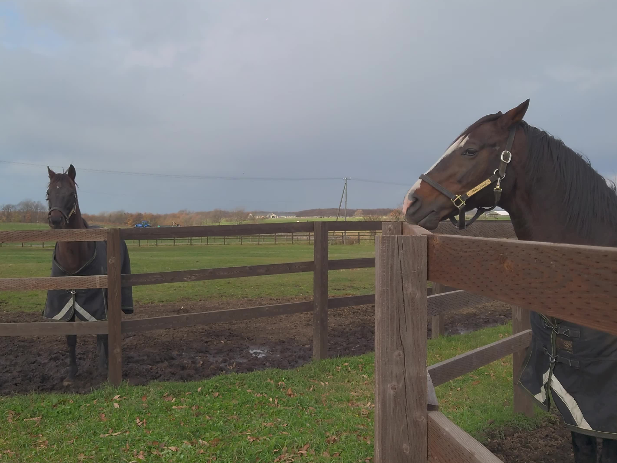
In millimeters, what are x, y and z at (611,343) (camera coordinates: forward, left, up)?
(2154, -1516, -561)

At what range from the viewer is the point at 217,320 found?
4908 millimetres

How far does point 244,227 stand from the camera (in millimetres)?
5290

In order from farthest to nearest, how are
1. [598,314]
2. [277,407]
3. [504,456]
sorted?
1. [277,407]
2. [504,456]
3. [598,314]

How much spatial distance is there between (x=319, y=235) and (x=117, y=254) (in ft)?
7.99

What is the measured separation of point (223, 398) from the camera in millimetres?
4184

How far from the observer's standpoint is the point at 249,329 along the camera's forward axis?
7.31m

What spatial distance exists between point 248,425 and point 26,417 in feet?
6.90

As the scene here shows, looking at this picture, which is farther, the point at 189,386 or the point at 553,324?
the point at 189,386

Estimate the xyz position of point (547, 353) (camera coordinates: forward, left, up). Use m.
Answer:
(2.43, -1.36, -0.70)

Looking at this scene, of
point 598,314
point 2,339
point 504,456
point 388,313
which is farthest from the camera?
point 2,339

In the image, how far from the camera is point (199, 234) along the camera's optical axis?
17.1 ft

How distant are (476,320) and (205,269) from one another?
227 inches

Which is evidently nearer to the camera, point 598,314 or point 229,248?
point 598,314

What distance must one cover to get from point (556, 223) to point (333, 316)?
20.7ft

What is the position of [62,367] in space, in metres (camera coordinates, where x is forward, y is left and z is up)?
(5.07, 3.17, -1.74)

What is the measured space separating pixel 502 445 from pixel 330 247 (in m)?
27.5

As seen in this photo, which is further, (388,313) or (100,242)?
(100,242)

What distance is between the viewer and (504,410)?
401cm

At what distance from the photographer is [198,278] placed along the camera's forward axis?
491 cm

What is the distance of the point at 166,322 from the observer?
4.67m

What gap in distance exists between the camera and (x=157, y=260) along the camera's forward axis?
20.2 meters

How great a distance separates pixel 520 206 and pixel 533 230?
168mm
